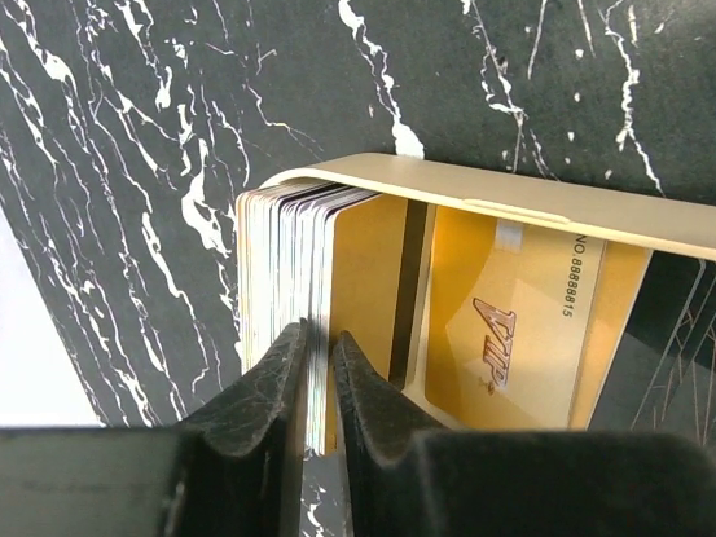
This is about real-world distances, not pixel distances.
What's the straight distance from pixel column 26, row 223 over to pixel column 64, row 347? No need to be exact. -> 11 centimetres
What's the straight distance from pixel column 361, row 130 over to pixel column 71, row 83? No need to be exact. -> 20 centimetres
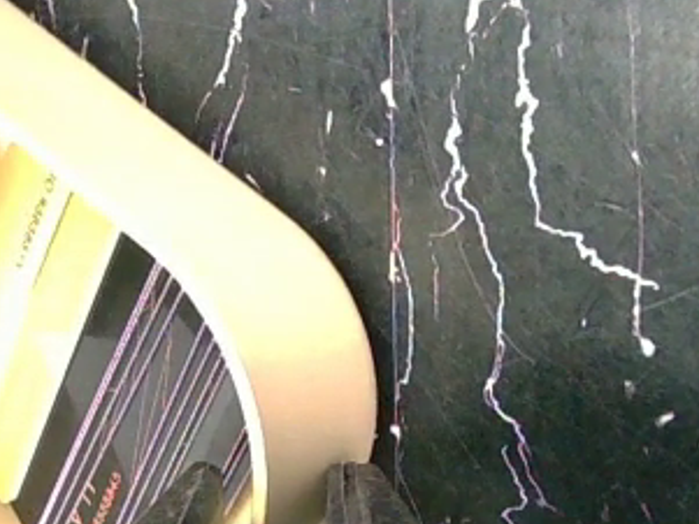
What's the straight distance from pixel column 242, row 100 over to pixel column 658, row 223? No need to be exact. -> 8 centimetres
What's the straight distance from pixel column 77, row 325 over to pixel column 145, row 476? No need to be exact. -> 3 centimetres
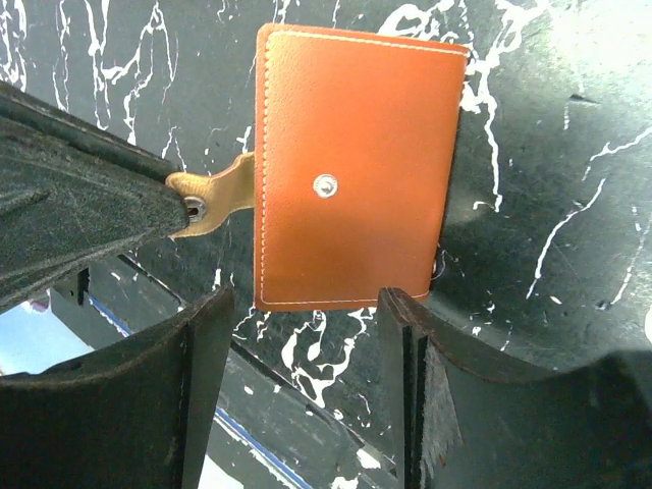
What's the straight distance from pixel column 531, row 248 over to pixel column 598, row 47? No need to be exact. -> 7 centimetres
What's the straight distance from pixel column 421, row 203 over to pixel column 107, row 378? No need to be exact. -> 13 centimetres
